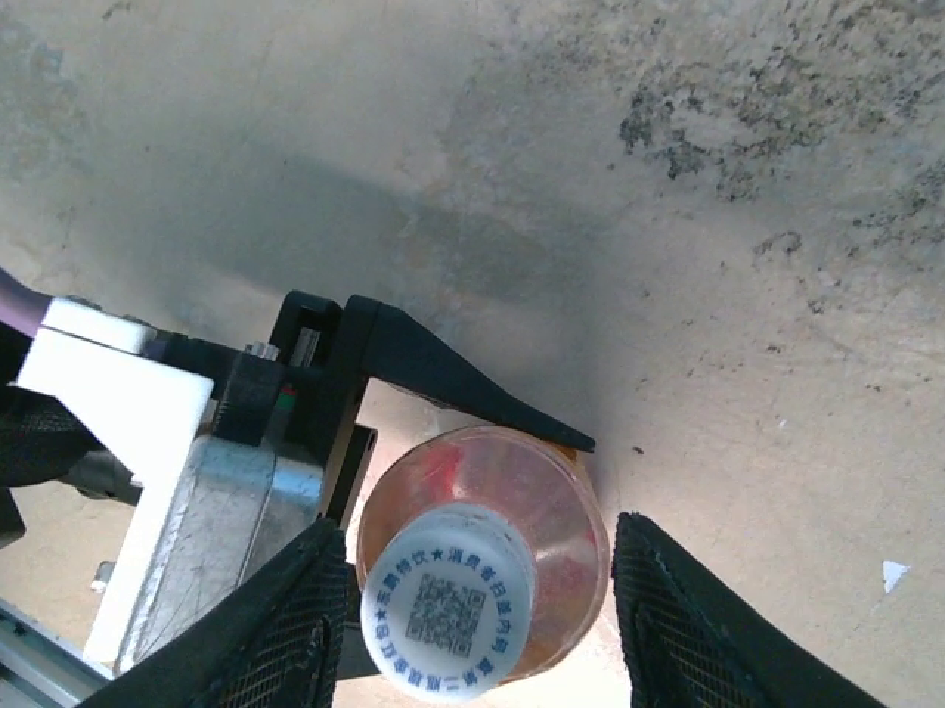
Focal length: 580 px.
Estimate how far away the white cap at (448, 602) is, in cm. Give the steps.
Actual span ≈ 2.9 cm
Edges: (363, 590), (529, 615)
Span in the image = √((529 − 363)² + (615 − 590)²) = 168 px
Depth = focal length × actual span / span in the image = 580 × 2.9 / 168 = 10.0 cm
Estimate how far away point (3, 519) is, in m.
0.19
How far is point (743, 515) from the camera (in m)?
0.26
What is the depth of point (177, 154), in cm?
34.4
